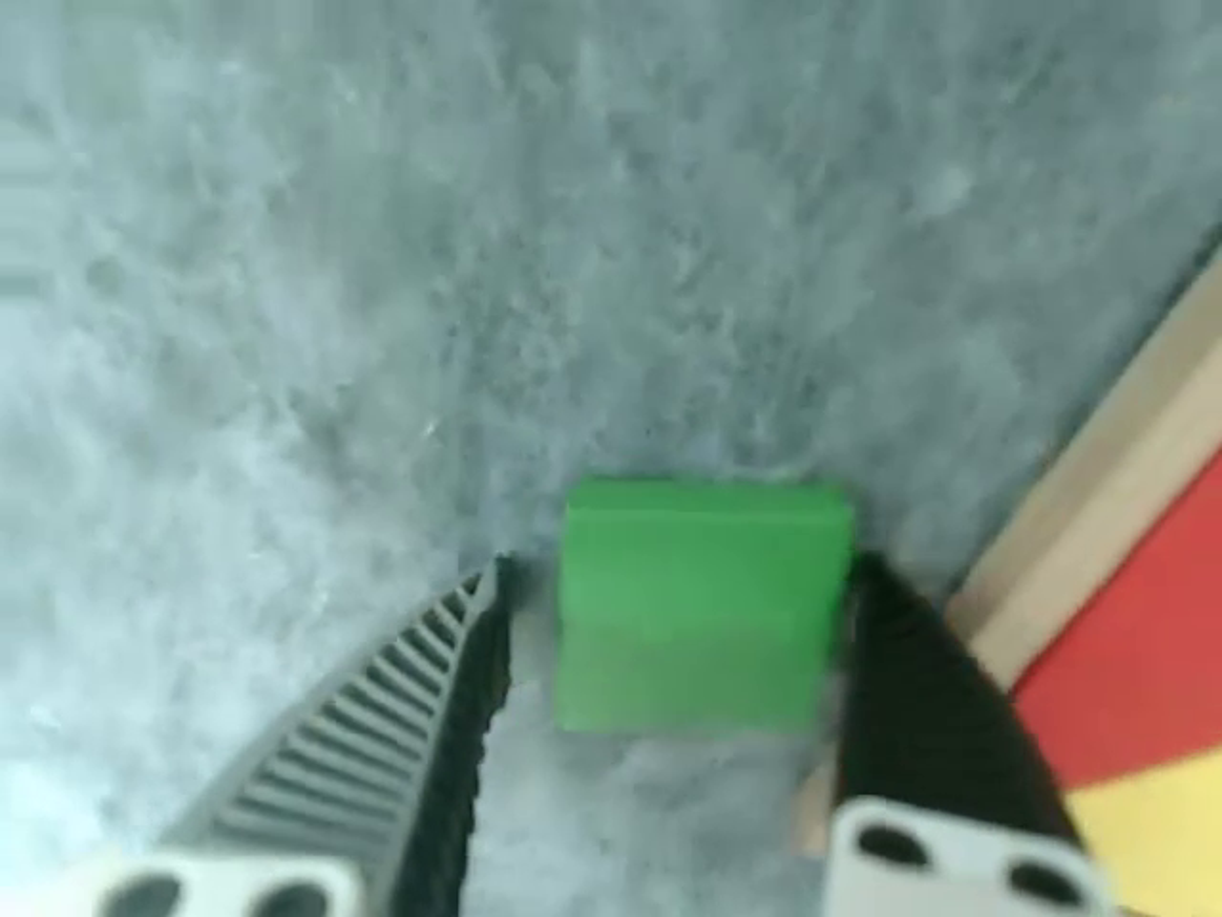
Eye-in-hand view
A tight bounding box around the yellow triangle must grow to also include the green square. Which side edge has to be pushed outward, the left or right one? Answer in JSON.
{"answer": "left"}
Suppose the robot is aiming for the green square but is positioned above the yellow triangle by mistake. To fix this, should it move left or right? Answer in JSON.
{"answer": "left"}
